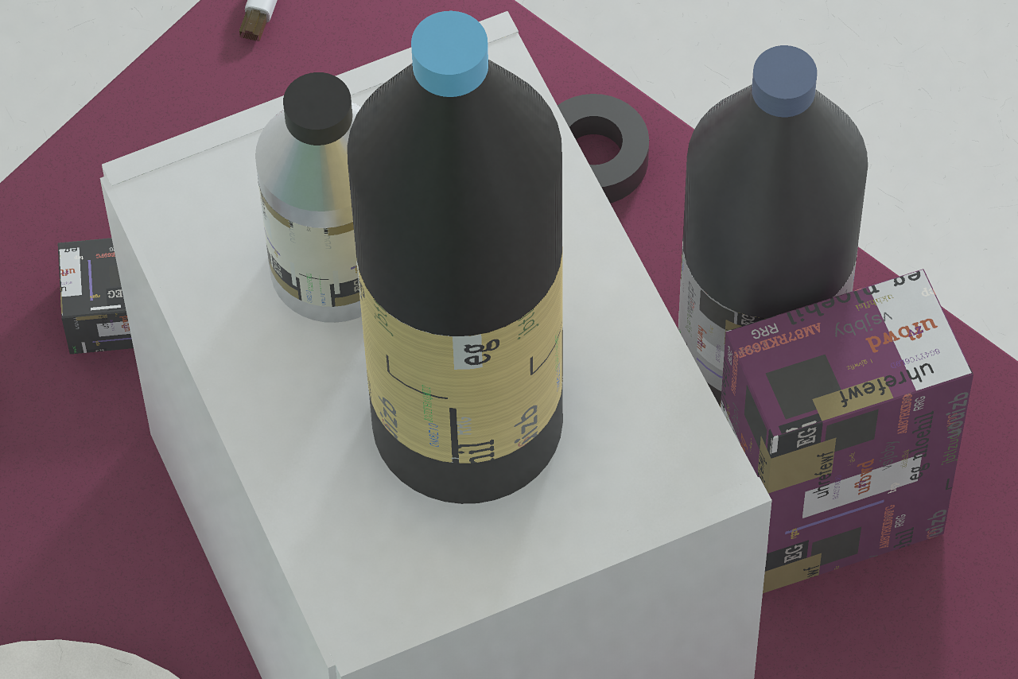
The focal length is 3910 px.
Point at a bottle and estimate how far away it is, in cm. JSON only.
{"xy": [460, 267], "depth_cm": 159.3}
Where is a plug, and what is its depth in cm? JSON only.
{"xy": [256, 18], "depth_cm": 220.9}
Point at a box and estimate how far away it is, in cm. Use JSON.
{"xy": [849, 423], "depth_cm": 190.4}
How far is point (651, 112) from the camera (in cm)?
219.0
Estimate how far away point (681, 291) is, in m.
2.00
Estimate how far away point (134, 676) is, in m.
2.00
